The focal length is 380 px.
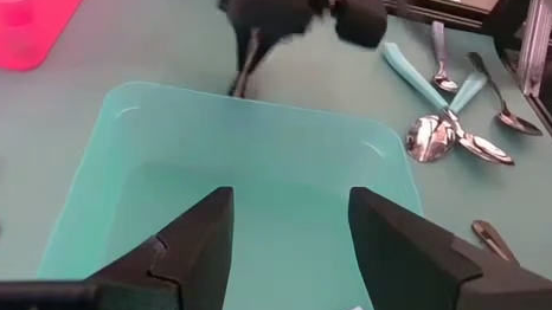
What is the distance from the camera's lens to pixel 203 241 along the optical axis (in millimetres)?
72

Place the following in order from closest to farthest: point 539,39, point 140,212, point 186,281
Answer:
point 186,281, point 140,212, point 539,39

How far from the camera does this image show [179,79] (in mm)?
338

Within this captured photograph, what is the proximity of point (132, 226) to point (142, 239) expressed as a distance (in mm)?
12

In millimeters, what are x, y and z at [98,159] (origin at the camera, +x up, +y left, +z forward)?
(-2, 104, 220)

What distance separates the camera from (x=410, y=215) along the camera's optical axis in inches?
3.41

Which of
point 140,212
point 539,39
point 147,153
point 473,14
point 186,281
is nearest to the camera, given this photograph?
point 186,281

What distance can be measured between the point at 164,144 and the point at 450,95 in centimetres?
31.4

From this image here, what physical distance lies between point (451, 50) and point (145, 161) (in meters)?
0.407

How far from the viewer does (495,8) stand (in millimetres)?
519

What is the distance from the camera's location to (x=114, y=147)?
0.245 metres

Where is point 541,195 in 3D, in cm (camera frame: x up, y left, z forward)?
(-3.6, -23.7, 35.4)

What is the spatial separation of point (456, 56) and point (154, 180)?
404 millimetres

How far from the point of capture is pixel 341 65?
0.412 m

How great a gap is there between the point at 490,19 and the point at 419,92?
0.216 metres

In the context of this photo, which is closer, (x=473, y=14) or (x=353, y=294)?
(x=353, y=294)

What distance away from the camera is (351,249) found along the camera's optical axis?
26.8cm

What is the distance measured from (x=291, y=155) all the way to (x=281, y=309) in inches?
4.15

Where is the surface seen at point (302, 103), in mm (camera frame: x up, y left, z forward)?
(48, -24, 358)

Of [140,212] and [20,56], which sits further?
[20,56]

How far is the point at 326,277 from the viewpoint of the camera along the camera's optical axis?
250 mm

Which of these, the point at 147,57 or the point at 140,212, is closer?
the point at 140,212

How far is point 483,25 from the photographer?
534mm
